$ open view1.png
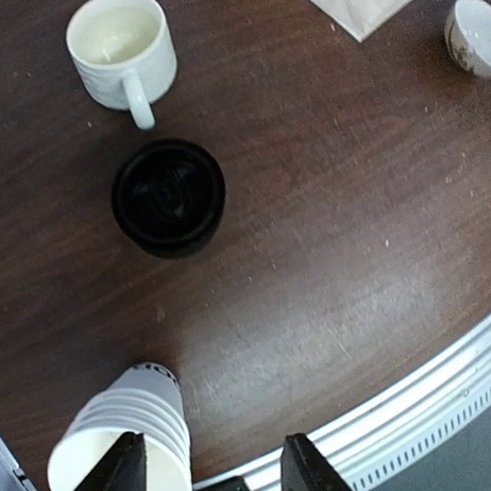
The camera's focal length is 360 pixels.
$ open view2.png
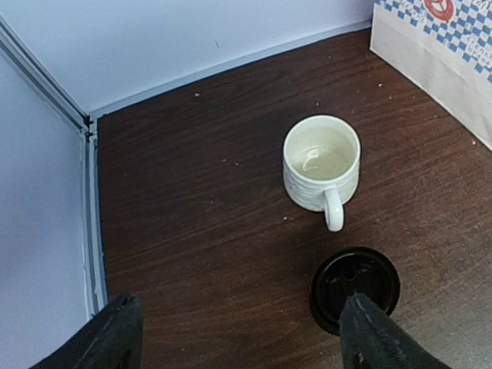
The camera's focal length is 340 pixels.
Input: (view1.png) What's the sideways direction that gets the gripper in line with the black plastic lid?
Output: Left.
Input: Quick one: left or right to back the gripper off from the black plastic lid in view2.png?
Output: Left.
